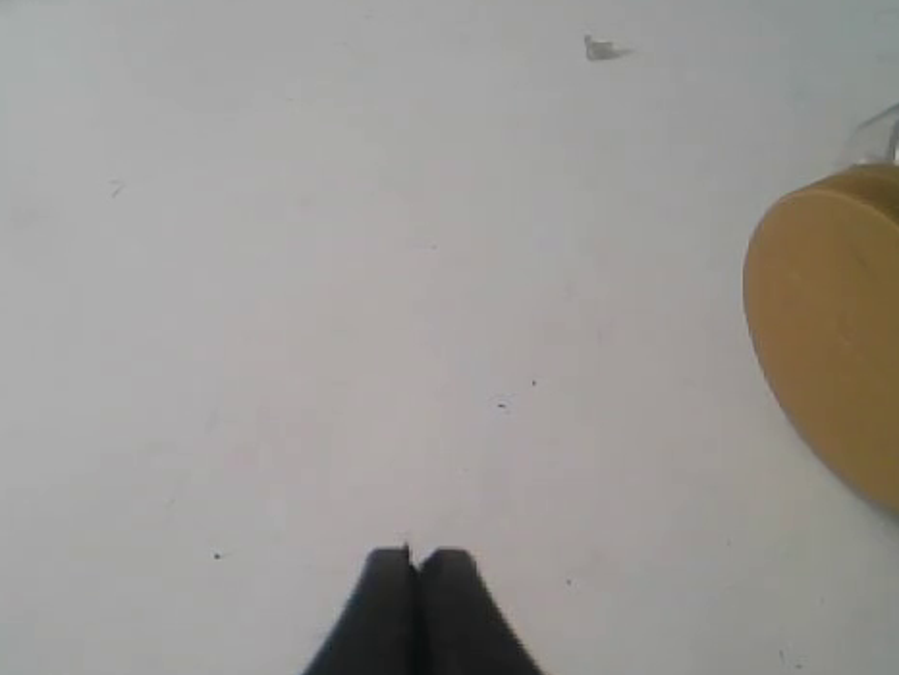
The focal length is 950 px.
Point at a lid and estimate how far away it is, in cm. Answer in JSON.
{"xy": [882, 282], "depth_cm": 22.5}
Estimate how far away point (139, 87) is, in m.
0.563
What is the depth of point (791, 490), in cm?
27.7
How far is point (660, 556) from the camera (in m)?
0.266
